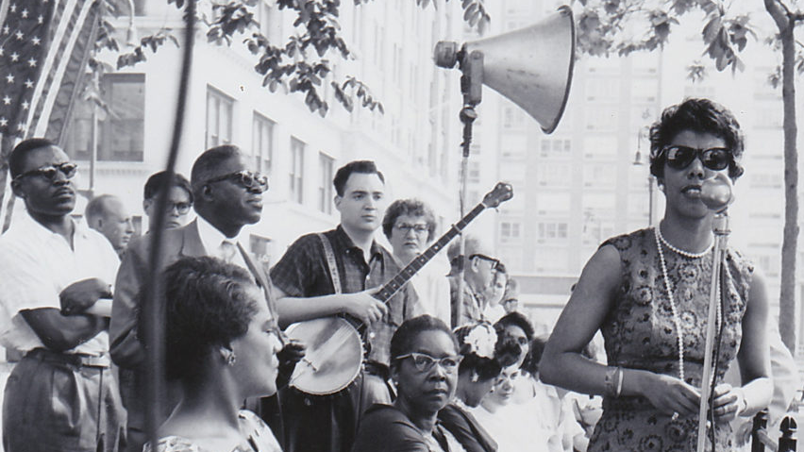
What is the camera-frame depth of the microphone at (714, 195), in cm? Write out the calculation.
Edges: (717, 173), (717, 213)
Actual size across the view ≈ 8.8 cm
Size in the image = 213 − 173 = 40 px
Focal length ≈ 1270 px
Distance = focal length × actual size / size in the image = 1270 × 8.8 / 40 = 279.4 cm
